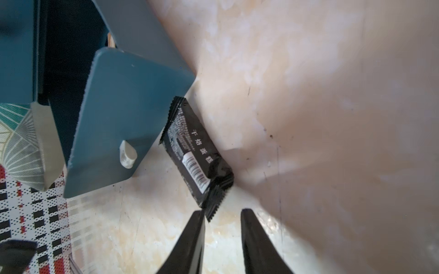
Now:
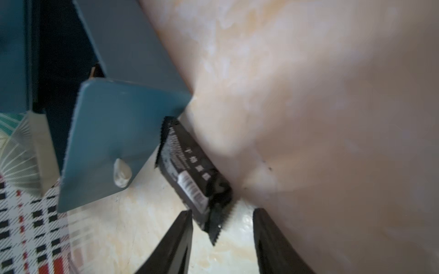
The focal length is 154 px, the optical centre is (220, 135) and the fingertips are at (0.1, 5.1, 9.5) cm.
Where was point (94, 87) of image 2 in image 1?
[107, 56]
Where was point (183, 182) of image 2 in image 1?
[187, 162]
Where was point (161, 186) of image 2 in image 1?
[165, 170]
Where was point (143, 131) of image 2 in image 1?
[149, 112]
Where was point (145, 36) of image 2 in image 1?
[150, 22]
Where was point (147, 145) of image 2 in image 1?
[152, 129]
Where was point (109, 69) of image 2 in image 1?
[119, 40]
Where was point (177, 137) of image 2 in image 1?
[184, 118]
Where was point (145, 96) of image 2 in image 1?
[153, 72]
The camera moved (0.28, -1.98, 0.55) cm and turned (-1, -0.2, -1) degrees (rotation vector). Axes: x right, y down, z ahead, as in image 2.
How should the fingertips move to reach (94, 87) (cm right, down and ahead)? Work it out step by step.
In image 1: (107, 56)
Lens distortion: small
Without the rotation = (107, 56) rotated by (1, 0.2, 1) degrees = (108, 51)
Shift in y = 51 - 87 = -36 px
Pixels from centre = 51 - 135 = -84 px
Depth = (focal length × move down - pixels from centre × move ahead) / shift = (154 × (-1.98) - (-84) × 0.55) / (-36) = (-304.92 - (-46.2)) / (-36) = -258.72 / (-36) = 7.2 cm
Right of the camera = (x - centre x) × depth / focal length = (94 - 220) × 7.2 / 154 = -5.9 cm
Down from the camera = (y - centre y) × depth / focal length = (87 - 135) × 7.2 / 154 = -2.2 cm
From the fingertips = (right, down, depth) - fingertips = (-5.9, -2.2, 7.2) - (0.1, 5.1, 9.5) = (-6.0, -7.3, -2.3) cm
Between the fingers? no
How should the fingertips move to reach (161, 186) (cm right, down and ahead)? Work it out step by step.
In image 1: (165, 170)
Lens distortion: small
Without the rotation = (165, 170) rotated by (1, 0.2, 1) degrees = (165, 166)
Shift in y = 166 - 186 = -20 px
Pixels from centre = 166 - 135 = 31 px
Depth = (focal length × move down - pixels from centre × move ahead) / shift = (154 × (-1.98) - 31 × 0.55) / (-20) = (-304.92 - 17.05) / (-20) = -321.97 / (-20) = 16.1 cm
Right of the camera ≈ -6.2 cm
Down from the camera ≈ 5.1 cm
From the fingertips = (right, down, depth) - fingertips = (-6.2, 5.1, 16.1) - (0.1, 5.1, 9.5) = (-6.3, 0.0, 6.6) cm
Between the fingers? no
